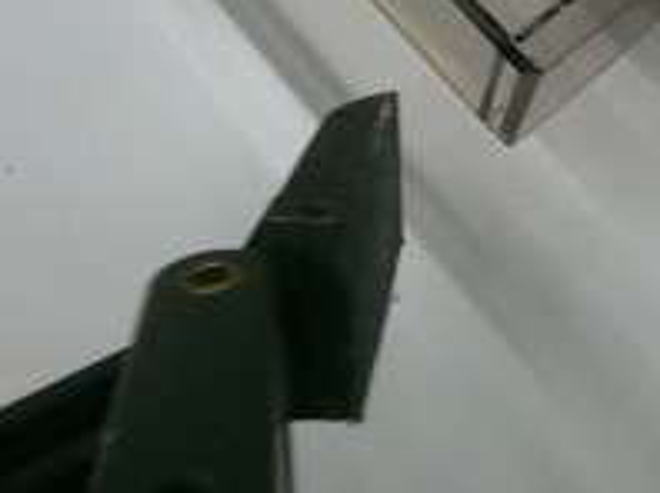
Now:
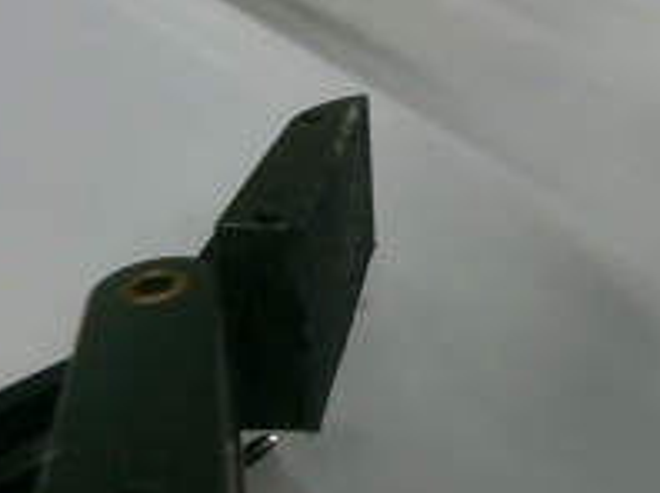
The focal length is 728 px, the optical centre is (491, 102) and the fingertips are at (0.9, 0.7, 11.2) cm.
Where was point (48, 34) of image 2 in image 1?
[145, 110]
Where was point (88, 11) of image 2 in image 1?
[184, 92]
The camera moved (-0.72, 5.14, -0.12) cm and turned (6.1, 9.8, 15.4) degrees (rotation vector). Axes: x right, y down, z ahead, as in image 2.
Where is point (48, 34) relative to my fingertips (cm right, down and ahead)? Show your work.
Same point in image 1: (145, 110)
Lens distortion: small
Without the rotation = (145, 110) rotated by (-6.1, -9.8, -15.4) degrees = (0, 313)
Parallax in y = 313 - 34 = 279 px
Pixels from centre = 313 - 102 = 211 px
Depth = (focal length * move down - pixels from centre * move ahead) / parallax = (728 * 5.14 - 211 * (-0.12)) / 279 = (3741.92 - (-25.32)) / 279 = 3767.24 / 279 = 13.5 cm
Right of the camera = (x - centre x) * depth / focal length = (48 - 491) * 13.5 / 728 = -8.2 cm
Down from the camera = (y - centre y) * depth / focal length = (34 - 102) * 13.5 / 728 = -1.3 cm
From the fingertips = (right, down, depth) - fingertips = (-8.2, -1.3, 13.5) - (0.9, 0.7, 11.2) = (-9.1, -2.0, 2.3) cm
Between the fingers? no
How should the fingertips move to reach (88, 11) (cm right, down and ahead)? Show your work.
Same point in image 1: (184, 92)
Lens distortion: small
Without the rotation = (184, 92) rotated by (-6.1, -9.8, -15.4) degrees = (42, 280)
Parallax in y = 280 - 11 = 269 px
Pixels from centre = 280 - 102 = 178 px
Depth = (focal length * move down - pixels from centre * move ahead) / parallax = (728 * 5.14 - 178 * (-0.12)) / 269 = (3741.92 - (-21.36)) / 269 = 3763.28 / 269 = 14.0 cm
Right of the camera = (x - centre x) * depth / focal length = (88 - 491) * 14.0 / 728 = -7.8 cm
Down from the camera = (y - centre y) * depth / focal length = (11 - 102) * 14.0 / 728 = -1.8 cm
From the fingertips = (right, down, depth) - fingertips = (-7.8, -1.8, 14.0) - (0.9, 0.7, 11.2) = (-8.7, -2.5, 2.8) cm
Between the fingers? no
